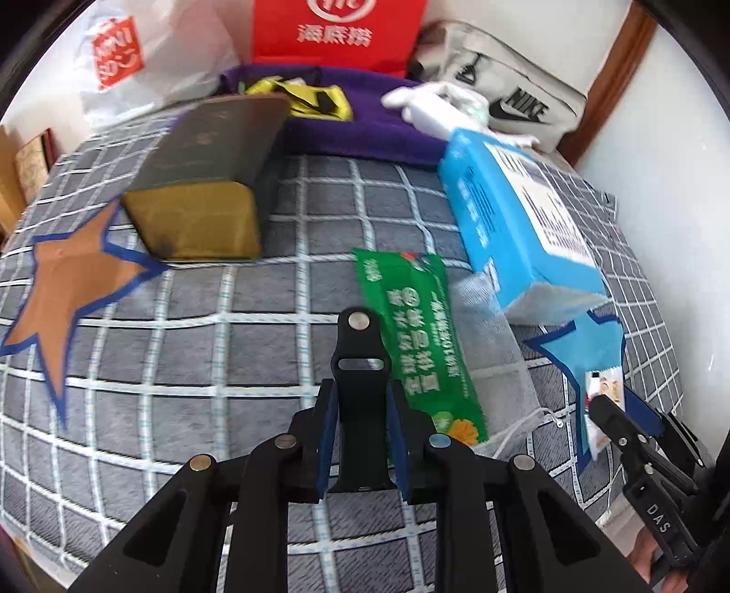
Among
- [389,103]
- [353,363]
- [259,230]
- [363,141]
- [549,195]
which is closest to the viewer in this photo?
[353,363]

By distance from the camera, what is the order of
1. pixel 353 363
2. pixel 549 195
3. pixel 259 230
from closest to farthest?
pixel 353 363, pixel 259 230, pixel 549 195

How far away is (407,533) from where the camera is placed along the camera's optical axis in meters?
0.107

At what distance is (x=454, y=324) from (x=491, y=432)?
67 millimetres

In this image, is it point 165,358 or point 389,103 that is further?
point 389,103

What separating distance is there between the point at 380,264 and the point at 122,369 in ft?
0.527

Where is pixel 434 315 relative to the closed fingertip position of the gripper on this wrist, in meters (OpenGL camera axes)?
(0.040, 0.036, -0.019)

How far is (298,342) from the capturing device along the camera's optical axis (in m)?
0.140

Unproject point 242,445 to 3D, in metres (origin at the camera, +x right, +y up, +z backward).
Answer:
(-0.054, -0.059, -0.111)

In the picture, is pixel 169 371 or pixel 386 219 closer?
pixel 169 371

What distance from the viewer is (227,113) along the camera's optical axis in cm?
12.8

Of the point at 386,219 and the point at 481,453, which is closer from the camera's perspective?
the point at 481,453

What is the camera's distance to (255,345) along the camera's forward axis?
134 millimetres

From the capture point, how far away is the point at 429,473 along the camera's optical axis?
0.221 feet

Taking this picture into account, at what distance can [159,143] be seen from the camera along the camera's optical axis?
0.111 m

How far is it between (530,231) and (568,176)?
0.411 metres

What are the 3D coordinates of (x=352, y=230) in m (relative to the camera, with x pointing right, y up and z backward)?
(-0.005, 0.058, -0.180)

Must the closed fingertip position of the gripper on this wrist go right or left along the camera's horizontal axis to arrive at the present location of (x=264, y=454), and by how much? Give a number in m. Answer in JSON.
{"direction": "left", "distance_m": 0.027}

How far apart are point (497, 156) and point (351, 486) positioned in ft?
0.749

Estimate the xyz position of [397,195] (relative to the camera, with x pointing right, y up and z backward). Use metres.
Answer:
(0.029, 0.096, -0.206)

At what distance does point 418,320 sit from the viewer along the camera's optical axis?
0.148 metres

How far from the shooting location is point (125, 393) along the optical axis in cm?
10.5

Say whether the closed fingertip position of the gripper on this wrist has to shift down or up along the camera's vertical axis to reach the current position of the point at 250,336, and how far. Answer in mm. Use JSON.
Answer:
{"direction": "up", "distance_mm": 25}

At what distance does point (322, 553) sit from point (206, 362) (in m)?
0.109

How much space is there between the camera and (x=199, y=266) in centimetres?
14.7

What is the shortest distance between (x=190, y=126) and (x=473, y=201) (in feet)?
0.641

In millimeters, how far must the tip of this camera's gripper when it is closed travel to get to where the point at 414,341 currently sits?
38
